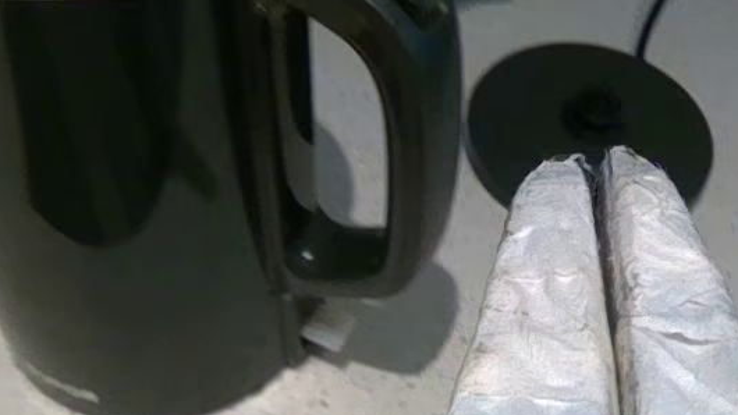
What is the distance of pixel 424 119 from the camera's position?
0.261 m

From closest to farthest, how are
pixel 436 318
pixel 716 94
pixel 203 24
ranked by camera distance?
pixel 203 24
pixel 436 318
pixel 716 94

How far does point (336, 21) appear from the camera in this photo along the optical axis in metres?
0.244

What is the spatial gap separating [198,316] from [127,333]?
1.02 inches

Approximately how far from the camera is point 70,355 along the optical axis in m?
0.361

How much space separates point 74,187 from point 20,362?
5.50 inches

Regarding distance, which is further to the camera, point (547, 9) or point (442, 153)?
point (547, 9)

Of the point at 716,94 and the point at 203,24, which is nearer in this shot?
the point at 203,24

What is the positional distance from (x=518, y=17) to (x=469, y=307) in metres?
0.227

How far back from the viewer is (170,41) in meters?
0.251

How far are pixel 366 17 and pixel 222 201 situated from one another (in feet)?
0.313

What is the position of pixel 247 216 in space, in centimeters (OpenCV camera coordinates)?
(-4.0, 0.3, 32.0)

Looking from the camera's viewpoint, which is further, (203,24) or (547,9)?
(547,9)

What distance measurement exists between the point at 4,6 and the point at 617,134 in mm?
339

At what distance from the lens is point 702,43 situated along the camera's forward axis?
0.569 m

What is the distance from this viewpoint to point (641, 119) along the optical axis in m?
0.498

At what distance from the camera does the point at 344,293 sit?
13.46 inches

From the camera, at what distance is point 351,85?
20.99 inches

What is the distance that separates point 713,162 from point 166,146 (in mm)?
325

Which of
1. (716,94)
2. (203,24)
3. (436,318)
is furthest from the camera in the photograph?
(716,94)

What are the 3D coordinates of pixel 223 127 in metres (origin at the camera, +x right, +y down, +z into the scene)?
(-0.042, -0.024, 0.284)

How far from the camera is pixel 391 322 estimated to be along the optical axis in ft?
1.417

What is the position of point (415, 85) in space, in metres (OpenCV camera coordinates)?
(0.014, -0.034, 0.251)
